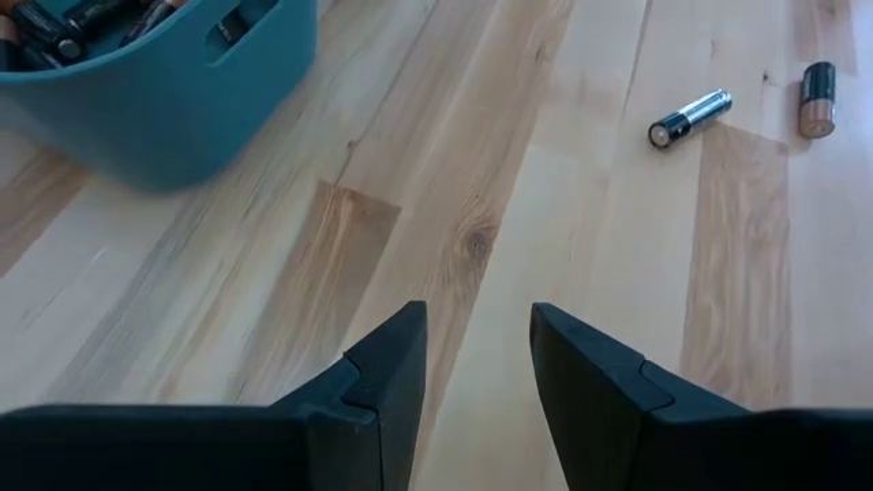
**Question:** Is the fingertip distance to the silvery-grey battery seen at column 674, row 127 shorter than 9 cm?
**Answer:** no

